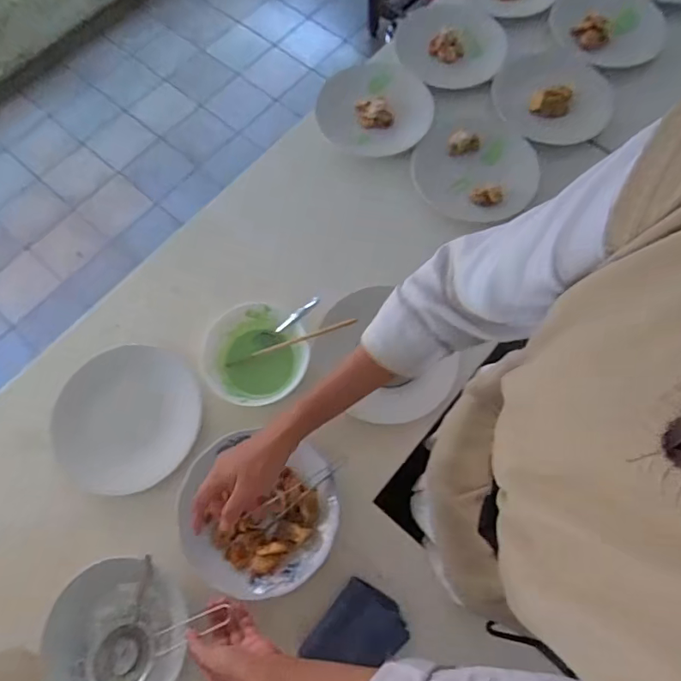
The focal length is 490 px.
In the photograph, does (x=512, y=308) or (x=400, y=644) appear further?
(x=400, y=644)

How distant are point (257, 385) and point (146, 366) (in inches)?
6.33

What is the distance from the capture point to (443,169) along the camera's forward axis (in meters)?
0.793

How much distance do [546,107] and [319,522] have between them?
76.3cm

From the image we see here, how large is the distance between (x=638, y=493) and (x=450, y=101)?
76.9cm

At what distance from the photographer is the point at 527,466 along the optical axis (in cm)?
32.6

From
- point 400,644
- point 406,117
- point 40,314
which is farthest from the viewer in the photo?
point 40,314

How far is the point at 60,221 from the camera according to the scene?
165.9cm

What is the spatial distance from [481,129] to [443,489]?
603mm

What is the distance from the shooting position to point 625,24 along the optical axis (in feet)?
2.883

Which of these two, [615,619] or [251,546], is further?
[251,546]

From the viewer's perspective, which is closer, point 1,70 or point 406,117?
point 406,117

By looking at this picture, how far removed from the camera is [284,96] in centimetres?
186.3

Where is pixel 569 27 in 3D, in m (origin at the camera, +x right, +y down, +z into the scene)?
(0.423, -0.578, 0.895)

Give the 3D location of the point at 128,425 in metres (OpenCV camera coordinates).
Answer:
(-0.294, 0.118, 0.673)

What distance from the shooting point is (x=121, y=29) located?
195.7 centimetres

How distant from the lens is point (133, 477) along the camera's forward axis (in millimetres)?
662

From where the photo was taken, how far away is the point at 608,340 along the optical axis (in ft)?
0.898

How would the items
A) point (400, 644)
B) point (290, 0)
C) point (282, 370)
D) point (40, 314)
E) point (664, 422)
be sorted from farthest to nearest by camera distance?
point (290, 0) → point (40, 314) → point (282, 370) → point (400, 644) → point (664, 422)

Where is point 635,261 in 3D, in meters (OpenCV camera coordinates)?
(0.159, -0.043, 0.261)

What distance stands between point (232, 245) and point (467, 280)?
1.631ft

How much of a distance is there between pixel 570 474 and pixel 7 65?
2469 millimetres

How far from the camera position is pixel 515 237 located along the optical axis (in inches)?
14.22
